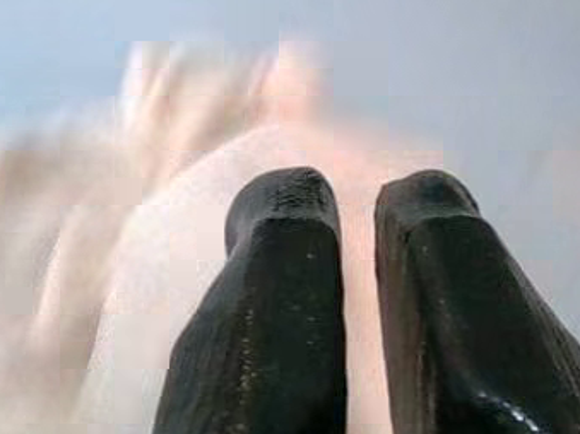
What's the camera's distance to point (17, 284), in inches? Approximately 8.9 inches.
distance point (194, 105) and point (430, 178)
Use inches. Approximately 8.2 inches.
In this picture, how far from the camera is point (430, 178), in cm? Approximately 9.7 centimetres.
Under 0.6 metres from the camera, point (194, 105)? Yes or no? Yes.
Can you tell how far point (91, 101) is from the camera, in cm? Approximately 27.7 centimetres.
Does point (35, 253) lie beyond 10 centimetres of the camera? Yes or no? Yes.
